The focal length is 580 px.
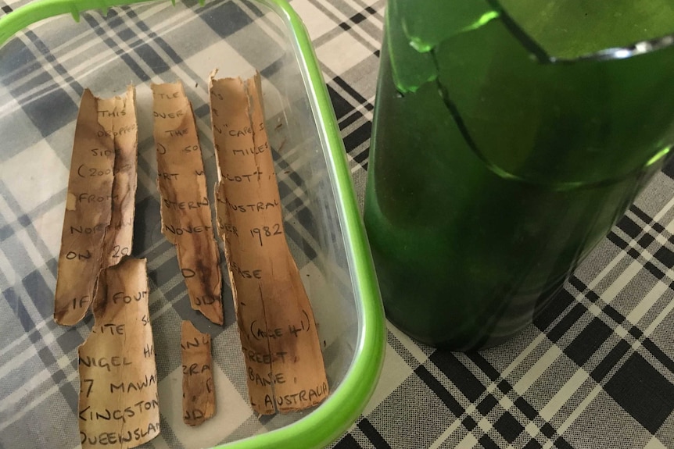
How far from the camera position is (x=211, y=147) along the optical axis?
0.34 m

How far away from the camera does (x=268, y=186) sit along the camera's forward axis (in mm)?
327

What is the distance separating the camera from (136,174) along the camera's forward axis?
33 cm

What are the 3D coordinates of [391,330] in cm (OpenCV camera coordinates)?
(3, 6, 30)

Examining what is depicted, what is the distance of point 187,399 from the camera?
27 centimetres

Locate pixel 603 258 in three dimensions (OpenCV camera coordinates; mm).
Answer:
(149, 19, 325)

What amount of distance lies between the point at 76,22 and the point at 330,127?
0.19 m

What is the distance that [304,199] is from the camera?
324 mm

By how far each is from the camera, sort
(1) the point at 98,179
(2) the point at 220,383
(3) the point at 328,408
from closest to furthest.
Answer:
(3) the point at 328,408, (2) the point at 220,383, (1) the point at 98,179

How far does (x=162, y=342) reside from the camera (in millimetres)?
286

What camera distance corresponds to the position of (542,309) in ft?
0.90

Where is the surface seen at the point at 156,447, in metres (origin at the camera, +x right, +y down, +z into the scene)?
(-0.08, 0.10, 0.26)

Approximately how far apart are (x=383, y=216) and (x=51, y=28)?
0.82ft

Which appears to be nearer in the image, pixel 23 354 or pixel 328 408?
pixel 328 408

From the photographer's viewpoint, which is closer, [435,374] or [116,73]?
[435,374]

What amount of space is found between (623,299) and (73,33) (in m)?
0.36

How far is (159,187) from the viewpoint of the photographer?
0.32 meters

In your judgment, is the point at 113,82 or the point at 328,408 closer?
the point at 328,408

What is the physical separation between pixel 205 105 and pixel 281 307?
145 millimetres

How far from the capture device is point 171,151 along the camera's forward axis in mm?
338

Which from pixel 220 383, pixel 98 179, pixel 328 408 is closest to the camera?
pixel 328 408

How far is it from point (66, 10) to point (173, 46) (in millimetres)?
64

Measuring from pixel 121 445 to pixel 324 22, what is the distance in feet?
0.96
